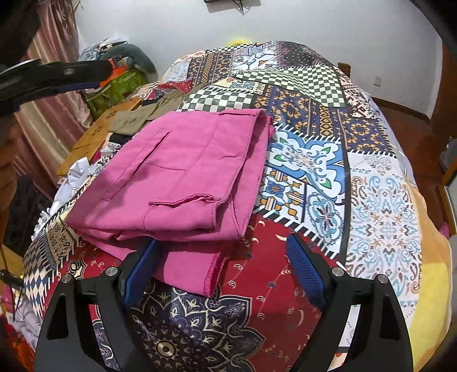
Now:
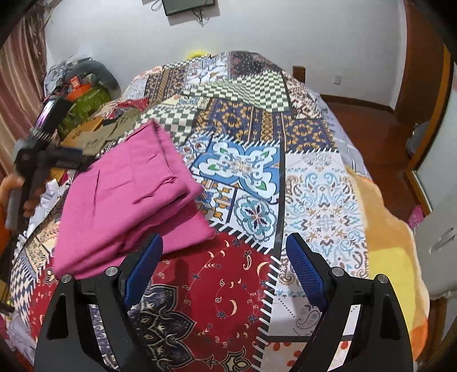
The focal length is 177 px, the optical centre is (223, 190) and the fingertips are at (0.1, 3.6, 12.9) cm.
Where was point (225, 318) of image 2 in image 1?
[292, 330]
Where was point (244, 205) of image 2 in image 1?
[316, 203]
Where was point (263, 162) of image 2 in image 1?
[326, 158]
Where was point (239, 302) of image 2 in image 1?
[306, 311]
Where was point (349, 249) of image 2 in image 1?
[408, 260]
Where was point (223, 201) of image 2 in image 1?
[295, 197]
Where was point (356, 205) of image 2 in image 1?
[413, 214]
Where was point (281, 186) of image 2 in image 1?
[347, 186]
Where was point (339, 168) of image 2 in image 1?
[398, 174]
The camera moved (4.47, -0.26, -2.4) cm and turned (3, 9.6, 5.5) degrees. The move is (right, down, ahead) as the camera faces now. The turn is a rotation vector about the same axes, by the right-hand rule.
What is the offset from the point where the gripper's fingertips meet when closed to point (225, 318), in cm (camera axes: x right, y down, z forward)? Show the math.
In image 1: (292, 330)
Lens distortion: too large to triangulate
Estimated depth ~ 11.9 cm
Right of the camera ~ 0.2 cm
Down from the camera ~ 10.8 cm
Offset = (right, down, depth) - fingertips = (0.2, 10.8, 11.9) - (0.1, 3.6, 12.9) = (0.1, 7.2, -1.0) cm
Is that point where the fingertips would close? no
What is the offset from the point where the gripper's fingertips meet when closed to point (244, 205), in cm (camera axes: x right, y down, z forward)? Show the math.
In image 1: (316, 203)
Lens distortion: too large to triangulate
Estimated depth ~ 20.5 cm
Right of the camera = (x - centre x) * depth / focal length = (244 - 223) * 20.5 / 177 = 2.4 cm
Down from the camera = (y - centre y) * depth / focal length = (205 - 190) * 20.5 / 177 = 1.7 cm
Offset = (right, down, depth) - fingertips = (2.4, 1.7, 20.5) - (0.1, 3.6, 12.9) = (2.3, -1.9, 7.6) cm
Is that point where the fingertips would close? no
